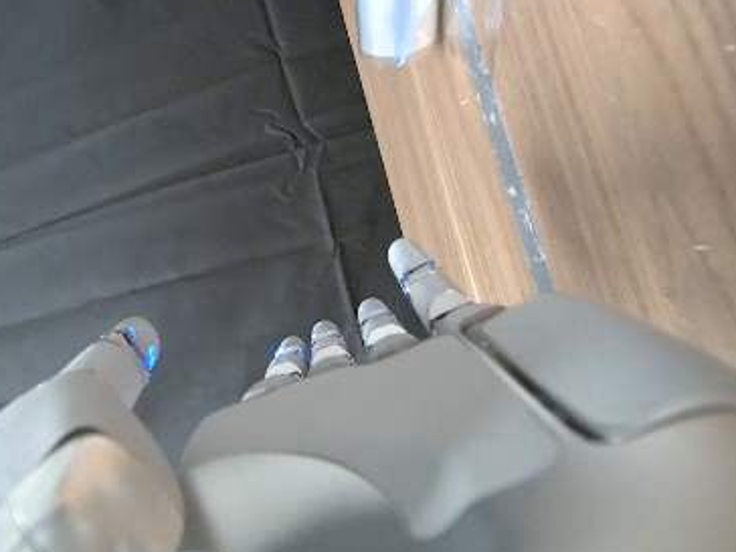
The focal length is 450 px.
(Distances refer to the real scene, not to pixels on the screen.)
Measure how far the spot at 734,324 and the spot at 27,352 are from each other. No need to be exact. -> 24 inches
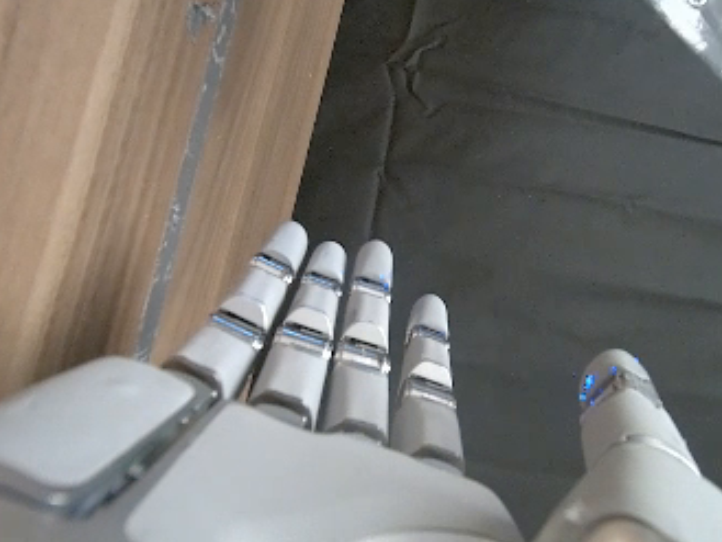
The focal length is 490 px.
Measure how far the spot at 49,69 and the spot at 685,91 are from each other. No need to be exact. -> 25 inches
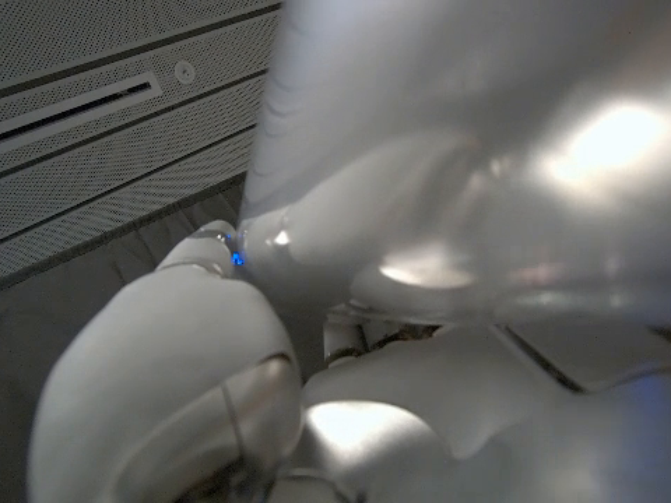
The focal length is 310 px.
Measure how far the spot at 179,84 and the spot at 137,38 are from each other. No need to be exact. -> 7 inches
